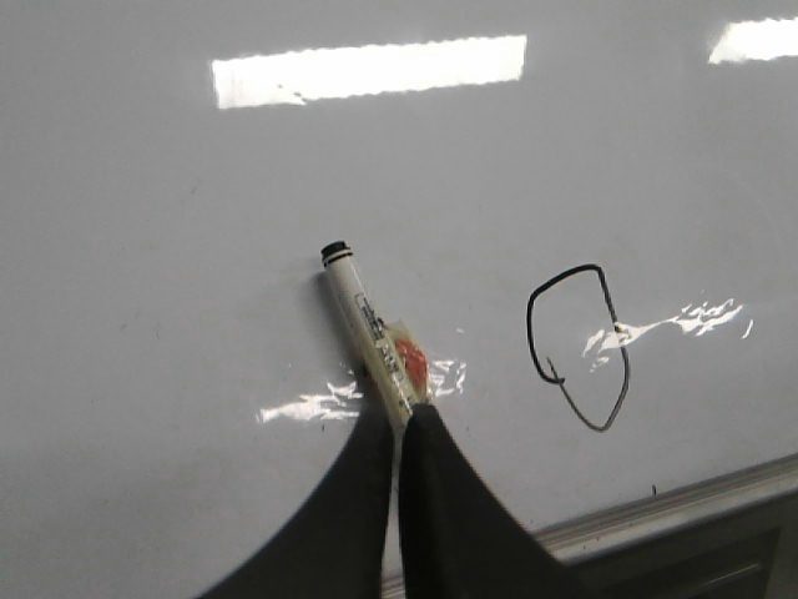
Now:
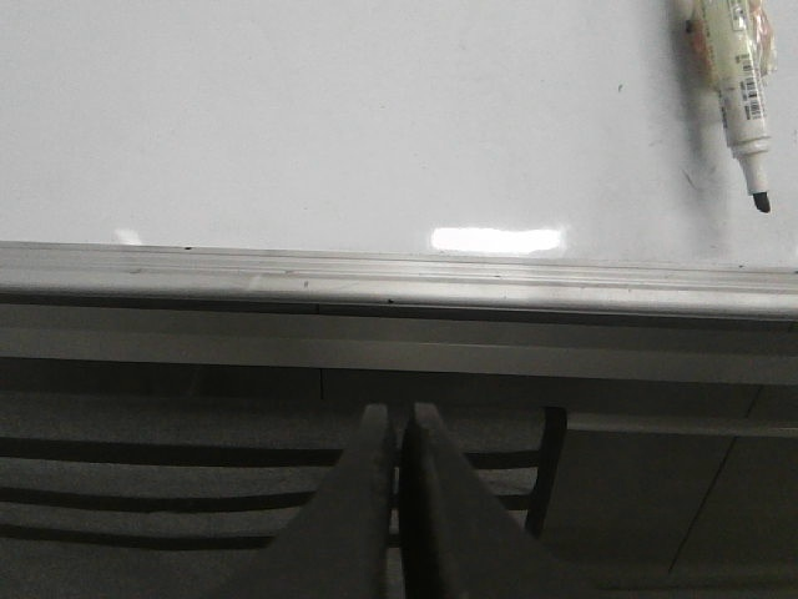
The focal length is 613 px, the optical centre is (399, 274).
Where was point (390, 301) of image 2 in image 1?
out of view
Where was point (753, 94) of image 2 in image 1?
hidden
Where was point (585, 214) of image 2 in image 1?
hidden
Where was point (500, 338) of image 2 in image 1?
out of view
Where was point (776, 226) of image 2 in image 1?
hidden
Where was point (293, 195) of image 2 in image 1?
out of view
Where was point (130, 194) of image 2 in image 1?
out of view
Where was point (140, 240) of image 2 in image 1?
out of view
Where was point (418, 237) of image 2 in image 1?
out of view
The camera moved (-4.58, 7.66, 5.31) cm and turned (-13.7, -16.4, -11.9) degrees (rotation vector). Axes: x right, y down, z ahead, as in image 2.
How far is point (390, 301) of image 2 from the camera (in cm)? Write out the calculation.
Match in image 1: out of view, so can't triangulate
Depth ~ 24.4 cm
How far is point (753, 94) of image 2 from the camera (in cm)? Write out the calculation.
Match in image 1: hidden, so can't triangulate
Depth ~ 22.1 cm
